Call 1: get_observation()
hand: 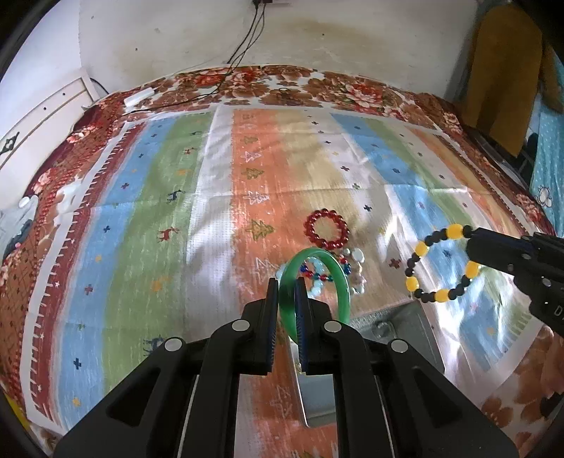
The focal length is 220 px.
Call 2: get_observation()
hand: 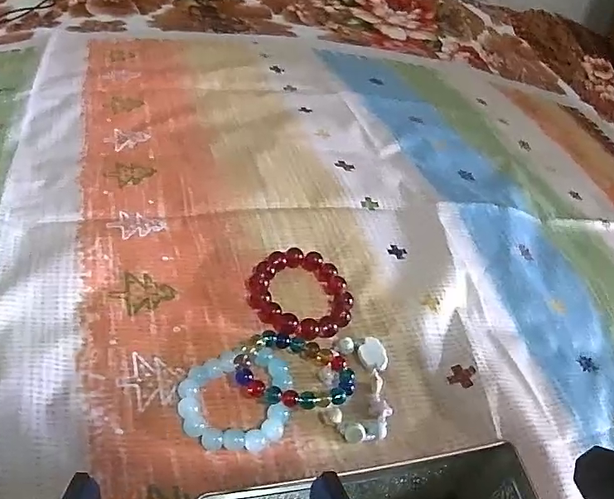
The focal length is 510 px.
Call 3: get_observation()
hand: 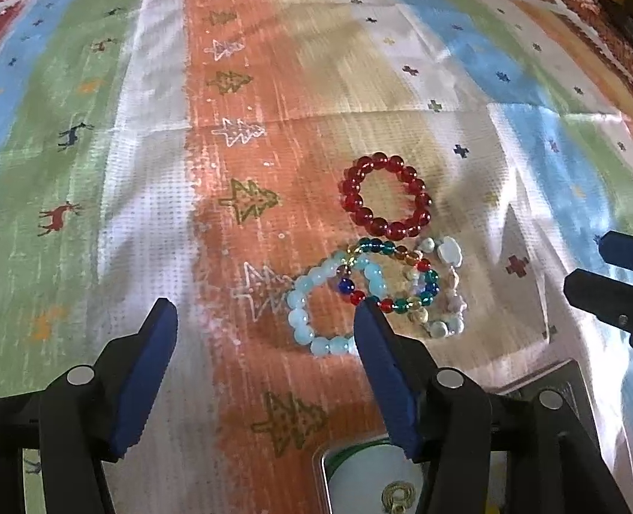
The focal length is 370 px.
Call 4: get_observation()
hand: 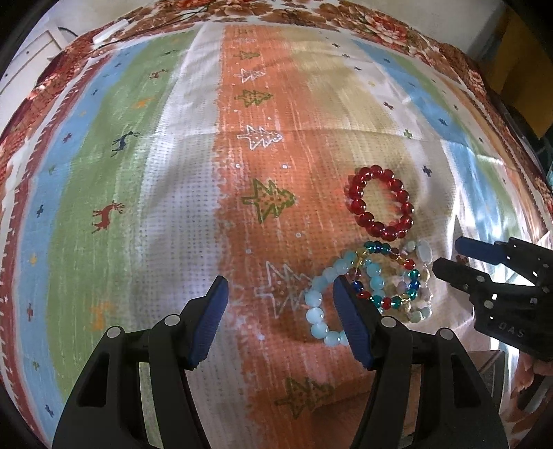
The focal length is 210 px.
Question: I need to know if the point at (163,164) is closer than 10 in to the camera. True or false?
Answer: True.

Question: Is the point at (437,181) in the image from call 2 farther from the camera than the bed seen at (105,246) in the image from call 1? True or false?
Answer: True.

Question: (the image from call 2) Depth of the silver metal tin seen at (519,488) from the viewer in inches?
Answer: 7.4 in.

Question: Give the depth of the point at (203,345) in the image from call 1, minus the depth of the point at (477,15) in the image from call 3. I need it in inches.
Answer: -16.0 in.

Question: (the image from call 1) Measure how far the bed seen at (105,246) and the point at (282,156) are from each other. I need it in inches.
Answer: 15.1 in.

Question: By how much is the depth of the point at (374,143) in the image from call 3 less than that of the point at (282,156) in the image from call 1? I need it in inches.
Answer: 5.8 in.

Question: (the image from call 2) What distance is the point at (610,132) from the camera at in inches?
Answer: 35.8 in.

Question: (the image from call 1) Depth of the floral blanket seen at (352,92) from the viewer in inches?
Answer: 30.2 in.

